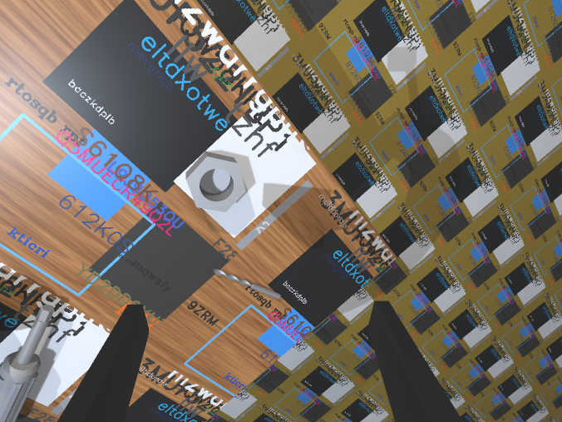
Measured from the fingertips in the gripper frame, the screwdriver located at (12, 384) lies 19.0 cm to the left, 14.3 cm down and 6.3 cm forward.
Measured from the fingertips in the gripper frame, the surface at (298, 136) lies 3.2 cm to the right, 1.4 cm up and 16.7 cm forward.
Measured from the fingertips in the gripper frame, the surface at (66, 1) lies 11.5 cm to the left, 10.5 cm up and 15.2 cm forward.
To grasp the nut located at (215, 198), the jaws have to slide left.
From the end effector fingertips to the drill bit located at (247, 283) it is 17.0 cm.
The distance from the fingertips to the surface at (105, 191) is 17.3 cm.
